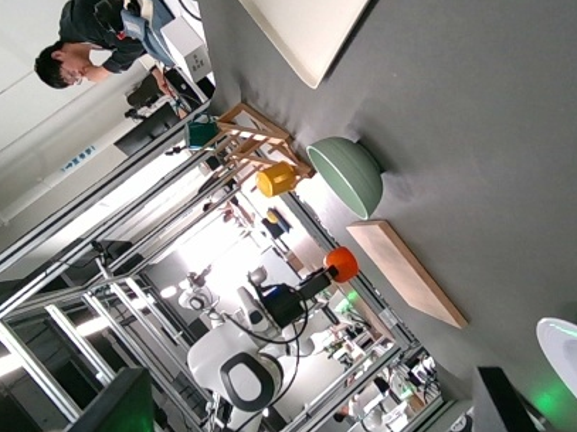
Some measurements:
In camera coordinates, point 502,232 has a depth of 54 centimeters.
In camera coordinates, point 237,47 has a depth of 100 centimeters.
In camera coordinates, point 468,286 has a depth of 78 centimeters.
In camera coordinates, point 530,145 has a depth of 38 centimeters.
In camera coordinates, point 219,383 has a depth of 88 centimeters.
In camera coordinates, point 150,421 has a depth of 16 centimeters.
